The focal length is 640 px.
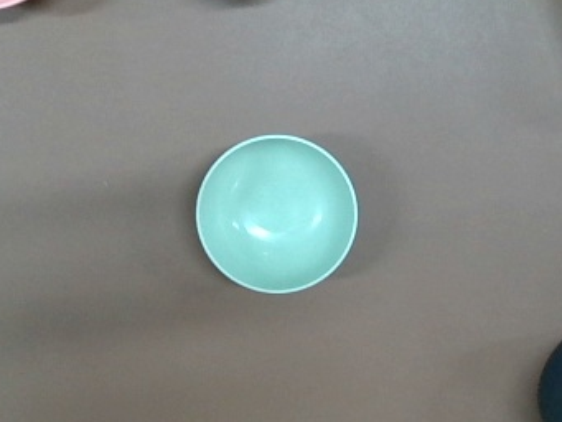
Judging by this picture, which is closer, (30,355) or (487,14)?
(487,14)

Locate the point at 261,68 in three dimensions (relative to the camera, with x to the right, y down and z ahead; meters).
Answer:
(-0.017, -0.124, 0.565)

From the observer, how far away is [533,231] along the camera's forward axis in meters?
0.588

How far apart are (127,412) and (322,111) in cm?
35.0

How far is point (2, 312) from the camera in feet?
2.004

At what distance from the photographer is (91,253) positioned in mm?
598

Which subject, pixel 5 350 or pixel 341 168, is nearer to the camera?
pixel 341 168

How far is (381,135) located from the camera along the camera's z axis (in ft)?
1.885

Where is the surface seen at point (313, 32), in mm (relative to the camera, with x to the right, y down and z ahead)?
(29, -154, 558)

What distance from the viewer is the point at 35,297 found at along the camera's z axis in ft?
1.993

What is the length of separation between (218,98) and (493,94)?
243 mm

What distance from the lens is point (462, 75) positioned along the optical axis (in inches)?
22.15

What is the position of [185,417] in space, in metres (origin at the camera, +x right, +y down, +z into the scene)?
(-0.095, 0.207, 0.628)

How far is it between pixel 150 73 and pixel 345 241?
0.225m

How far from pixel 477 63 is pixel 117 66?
1.030 feet

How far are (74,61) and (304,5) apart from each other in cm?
20.5

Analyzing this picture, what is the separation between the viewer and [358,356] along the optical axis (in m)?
0.614

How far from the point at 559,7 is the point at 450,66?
104mm

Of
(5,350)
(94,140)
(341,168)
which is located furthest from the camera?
(5,350)

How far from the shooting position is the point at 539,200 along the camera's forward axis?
1.911 feet

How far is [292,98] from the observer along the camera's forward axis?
569mm

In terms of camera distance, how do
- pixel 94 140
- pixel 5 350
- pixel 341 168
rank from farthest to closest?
pixel 5 350 → pixel 94 140 → pixel 341 168
